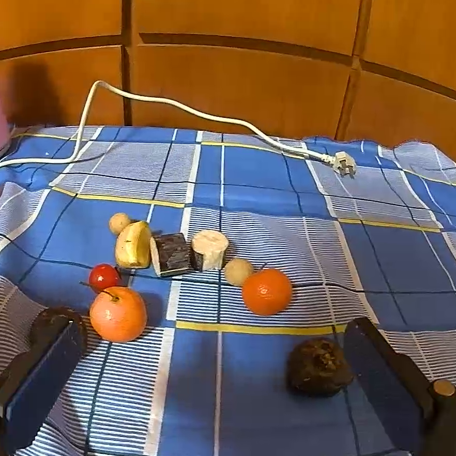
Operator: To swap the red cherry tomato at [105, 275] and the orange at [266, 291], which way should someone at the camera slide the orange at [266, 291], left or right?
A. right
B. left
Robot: B.
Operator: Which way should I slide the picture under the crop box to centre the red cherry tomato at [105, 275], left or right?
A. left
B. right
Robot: B.
